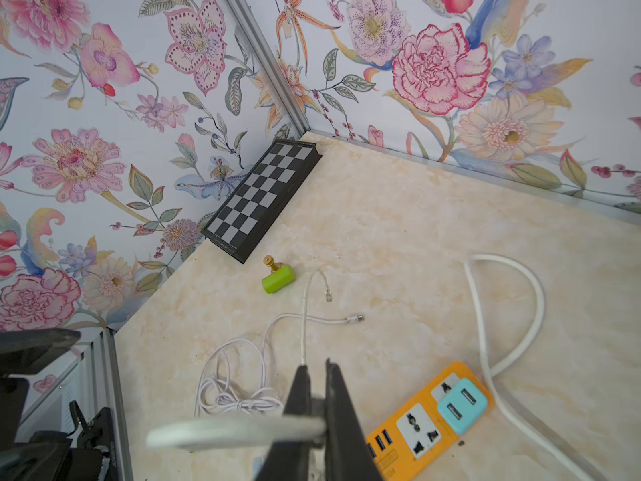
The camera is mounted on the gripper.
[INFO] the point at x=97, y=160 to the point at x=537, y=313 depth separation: 224 mm
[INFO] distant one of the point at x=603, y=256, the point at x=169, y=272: the point at x=169, y=272
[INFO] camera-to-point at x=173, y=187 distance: 664 mm
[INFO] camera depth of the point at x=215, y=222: 658 mm
